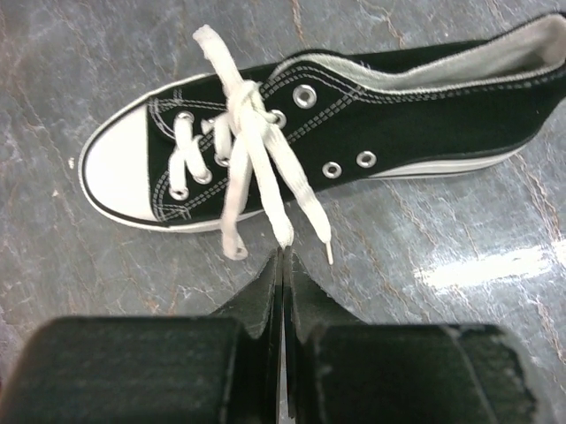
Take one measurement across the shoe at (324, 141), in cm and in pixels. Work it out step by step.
Real size ≈ 23.8 cm
Edge pixels: (83, 150), (535, 134)
Apparent size = √((535 - 83)² + (150 - 134)²) = 452 px
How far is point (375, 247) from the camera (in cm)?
20.6
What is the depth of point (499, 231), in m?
0.190
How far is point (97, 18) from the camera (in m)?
0.244
